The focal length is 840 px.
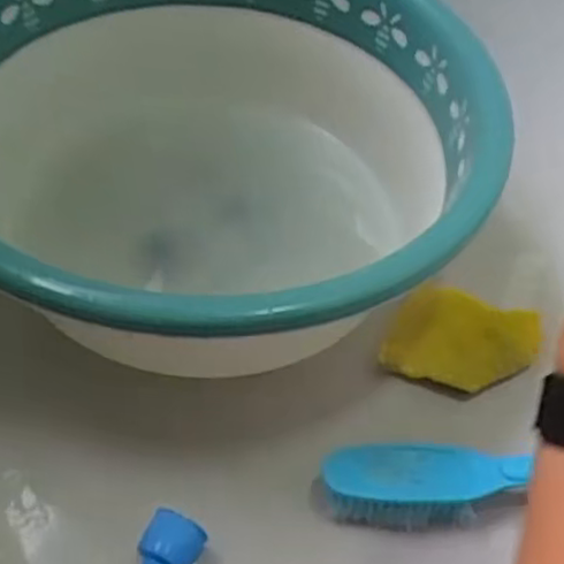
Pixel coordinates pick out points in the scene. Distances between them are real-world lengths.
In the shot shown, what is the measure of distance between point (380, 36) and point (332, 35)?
0.043m

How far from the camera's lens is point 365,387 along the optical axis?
551 mm

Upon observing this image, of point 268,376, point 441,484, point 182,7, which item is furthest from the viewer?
point 182,7

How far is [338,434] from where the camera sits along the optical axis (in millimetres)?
523

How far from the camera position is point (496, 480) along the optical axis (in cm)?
47.7

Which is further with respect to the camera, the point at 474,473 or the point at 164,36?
the point at 164,36

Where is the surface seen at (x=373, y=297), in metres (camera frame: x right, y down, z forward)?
(0.047, 0.008, 0.426)

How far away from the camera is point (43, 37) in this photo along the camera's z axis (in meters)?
0.632

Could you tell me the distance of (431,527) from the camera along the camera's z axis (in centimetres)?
47.6

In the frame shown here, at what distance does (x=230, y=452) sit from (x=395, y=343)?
13.7cm

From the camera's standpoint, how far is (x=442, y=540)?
0.473 m

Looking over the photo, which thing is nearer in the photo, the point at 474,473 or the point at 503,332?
the point at 474,473

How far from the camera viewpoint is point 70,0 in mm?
643

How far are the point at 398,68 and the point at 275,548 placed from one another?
13.75 inches

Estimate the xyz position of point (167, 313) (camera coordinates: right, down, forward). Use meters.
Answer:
(-0.055, 0.016, 0.405)

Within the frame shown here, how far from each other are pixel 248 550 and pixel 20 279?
195mm

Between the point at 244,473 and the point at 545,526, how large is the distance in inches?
11.15

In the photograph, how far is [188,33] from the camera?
686mm

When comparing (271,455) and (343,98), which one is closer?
(271,455)

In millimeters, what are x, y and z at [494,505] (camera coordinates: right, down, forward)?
(125, 131, 475)

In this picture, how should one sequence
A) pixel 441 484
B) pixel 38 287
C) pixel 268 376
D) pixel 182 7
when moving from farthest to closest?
1. pixel 182 7
2. pixel 268 376
3. pixel 441 484
4. pixel 38 287

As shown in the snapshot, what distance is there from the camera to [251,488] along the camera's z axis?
1.600 ft

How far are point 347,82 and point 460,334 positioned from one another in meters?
0.236
